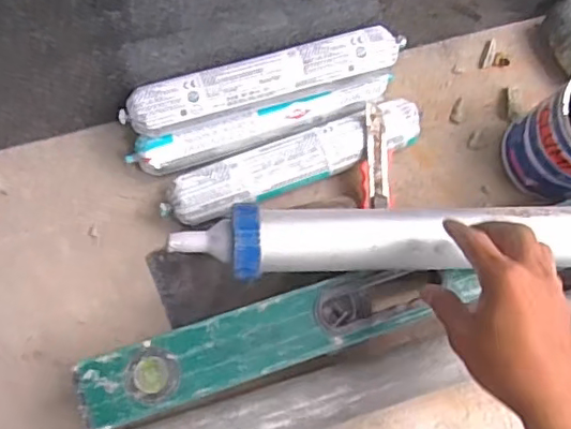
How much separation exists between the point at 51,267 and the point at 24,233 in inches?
1.80

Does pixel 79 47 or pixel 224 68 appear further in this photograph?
pixel 224 68

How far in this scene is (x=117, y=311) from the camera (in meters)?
0.596

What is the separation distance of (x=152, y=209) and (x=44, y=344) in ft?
0.540

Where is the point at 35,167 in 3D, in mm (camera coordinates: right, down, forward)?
(-258, -48, 620)

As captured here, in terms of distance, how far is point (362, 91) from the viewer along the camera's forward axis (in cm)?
63.6

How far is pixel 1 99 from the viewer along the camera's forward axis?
0.526 meters

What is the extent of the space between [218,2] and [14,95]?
0.659 ft

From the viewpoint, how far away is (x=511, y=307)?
1.359 feet

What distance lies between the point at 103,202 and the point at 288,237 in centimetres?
21.5

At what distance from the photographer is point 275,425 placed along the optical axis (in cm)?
52.3

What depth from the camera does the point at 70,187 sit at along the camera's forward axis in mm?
619

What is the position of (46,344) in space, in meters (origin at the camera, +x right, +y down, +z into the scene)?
(-0.227, 0.124, 0.580)

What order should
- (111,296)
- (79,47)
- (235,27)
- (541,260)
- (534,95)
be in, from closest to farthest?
(541,260)
(79,47)
(235,27)
(111,296)
(534,95)

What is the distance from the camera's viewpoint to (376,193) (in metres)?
0.617

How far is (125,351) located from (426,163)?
36.2cm

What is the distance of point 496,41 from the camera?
0.712m

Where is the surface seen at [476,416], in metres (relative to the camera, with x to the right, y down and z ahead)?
(0.179, 0.190, 0.604)

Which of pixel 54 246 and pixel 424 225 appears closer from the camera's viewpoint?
pixel 424 225

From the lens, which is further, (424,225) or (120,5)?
(424,225)

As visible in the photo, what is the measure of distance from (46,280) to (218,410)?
21.3cm

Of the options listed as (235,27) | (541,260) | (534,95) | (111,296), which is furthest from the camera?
(534,95)

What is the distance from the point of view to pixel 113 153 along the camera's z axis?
2.058ft
